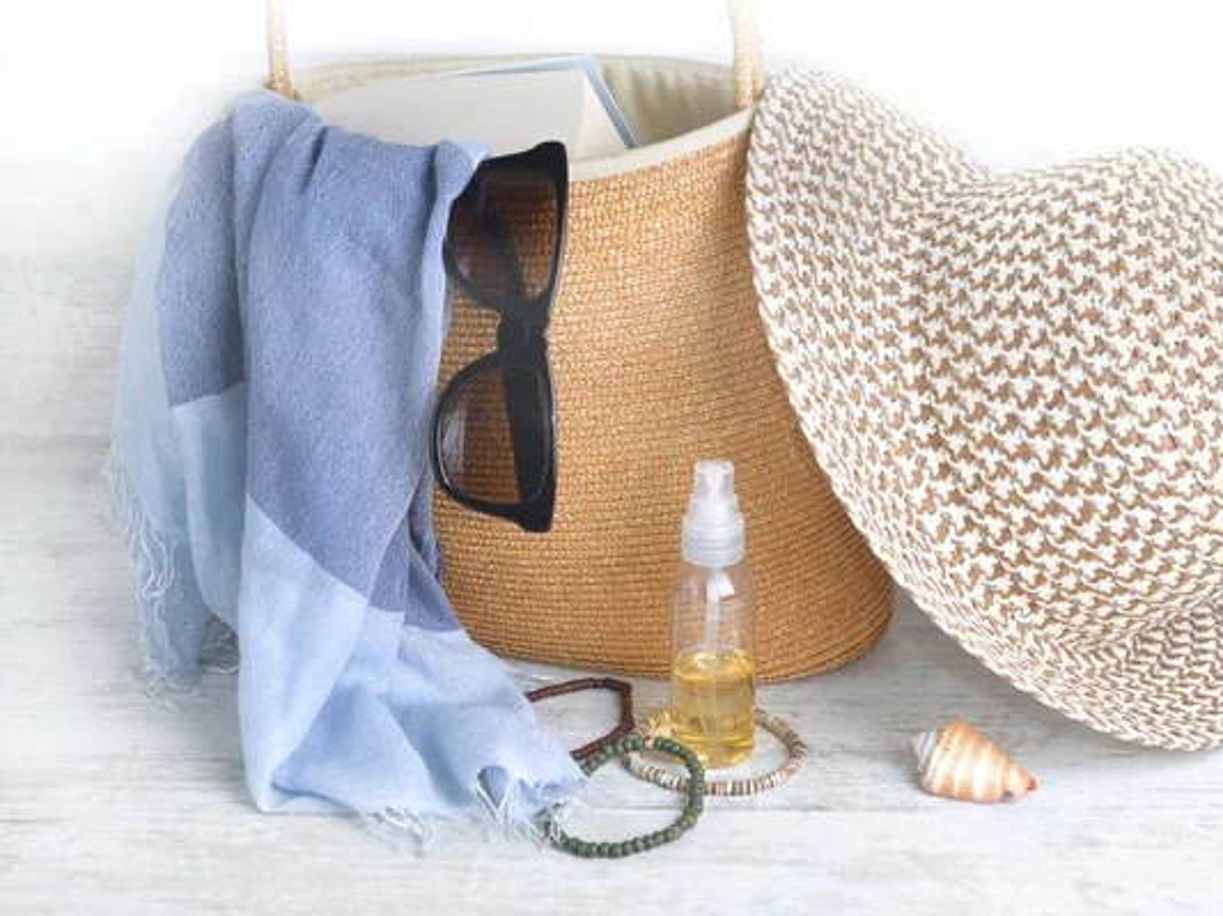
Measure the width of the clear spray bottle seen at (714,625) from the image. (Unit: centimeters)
3.2 cm

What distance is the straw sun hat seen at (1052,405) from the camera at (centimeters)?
103.8 cm

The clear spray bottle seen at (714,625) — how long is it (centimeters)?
12.4 cm

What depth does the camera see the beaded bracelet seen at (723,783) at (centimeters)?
105.8 cm

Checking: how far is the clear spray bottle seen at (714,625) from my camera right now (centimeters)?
108.8 cm

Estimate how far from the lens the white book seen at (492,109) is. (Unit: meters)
1.152 m

